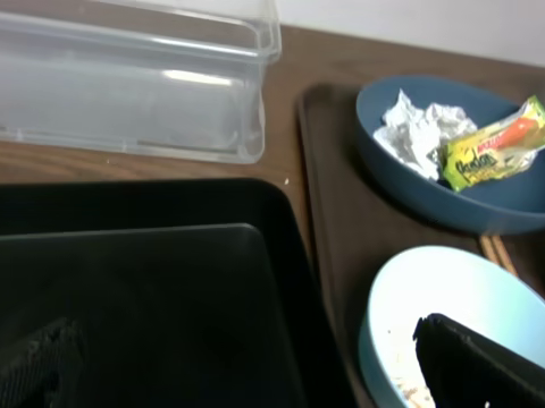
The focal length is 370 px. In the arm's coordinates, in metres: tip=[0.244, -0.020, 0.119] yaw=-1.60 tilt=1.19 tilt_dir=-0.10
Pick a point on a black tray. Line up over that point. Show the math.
Black tray: pixel (183, 283)
Going straight down, the gripper lands: below the image
Offset right in the image ≈ -0.020 m
Offset up in the image ≈ 0.085 m
Image right, in the arm's axes = (cos(yaw), sin(yaw)) = (cos(-1.60), sin(-1.60)) = (-0.029, -1.000)
Image up, in the arm's axes = (-sin(yaw), cos(yaw)) = (1.000, -0.029)
Move = offset right · image right + offset up · image up = -0.020 · (-0.029, -1.000) + 0.085 · (1.000, -0.029) = (0.086, 0.018) m
New position = tip + move = (0.244, -0.020) + (0.086, 0.018) = (0.330, -0.002) m
Distance to move = √(0.086² + 0.018²) = 0.088 m
Lined up to begin with (within 0.02 m)? 0.088 ≥ 0.02, so no
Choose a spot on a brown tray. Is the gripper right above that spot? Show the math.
Brown tray: pixel (367, 228)
Going straight down, the gripper lands: below the image
Offset right in the image ≈ 0.122 m
Offset up in the image ≈ 0.150 m
Image right, in the arm's axes = (cos(yaw), sin(yaw)) = (cos(-1.60), sin(-1.60)) = (-0.029, -1.000)
Image up, in the arm's axes = (-sin(yaw), cos(yaw)) = (1.000, -0.029)
Move = offset right · image right + offset up · image up = 0.122 · (-0.029, -1.000) + 0.150 · (1.000, -0.029) = (0.146, -0.126) m
New position = tip + move = (0.244, -0.020) + (0.146, -0.126) = (0.390, -0.146) m
Distance to move = √(0.146² + (-0.126)²) = 0.193 m
Lined up (within 0.02 m)? 0.193 ≥ 0.02, so no
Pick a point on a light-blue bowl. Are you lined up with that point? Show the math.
Light-blue bowl: pixel (435, 279)
Going straight down, the gripper lands: below the image
Offset right in the image ≈ 0.141 m
Offset up in the image ≈ 0.085 m
Image right, in the arm's axes = (cos(yaw), sin(yaw)) = (cos(-1.60), sin(-1.60)) = (-0.029, -1.000)
Image up, in the arm's axes = (-sin(yaw), cos(yaw)) = (1.000, -0.029)
Move = offset right · image right + offset up · image up = 0.141 · (-0.029, -1.000) + 0.085 · (1.000, -0.029) = (0.081, -0.143) m
New position = tip + move = (0.244, -0.020) + (0.081, -0.143) = (0.325, -0.163) m
Distance to move = √(0.081² + (-0.143)²) = 0.164 m
Lined up (within 0.02 m)? 0.164 ≥ 0.02, so no
